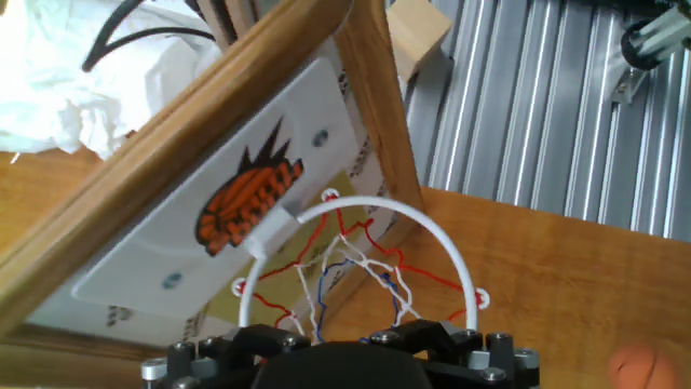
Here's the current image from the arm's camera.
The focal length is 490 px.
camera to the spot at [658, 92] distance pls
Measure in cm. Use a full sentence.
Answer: Seen from the camera, the spot at [658, 92] lies at a depth of 57.0 cm.
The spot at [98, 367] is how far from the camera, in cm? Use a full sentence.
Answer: The spot at [98, 367] lies at roughly 26.3 cm from the camera.
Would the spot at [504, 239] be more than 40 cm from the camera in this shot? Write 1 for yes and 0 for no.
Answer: 1
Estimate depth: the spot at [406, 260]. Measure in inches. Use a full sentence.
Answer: The spot at [406, 260] sits 20.4 in from the camera.
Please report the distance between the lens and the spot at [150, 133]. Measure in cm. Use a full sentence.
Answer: From the lens, the spot at [150, 133] is about 20.2 cm away.
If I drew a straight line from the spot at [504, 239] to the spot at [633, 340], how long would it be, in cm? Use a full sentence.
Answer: The straight-line distance between the spot at [504, 239] and the spot at [633, 340] is 17.4 cm.
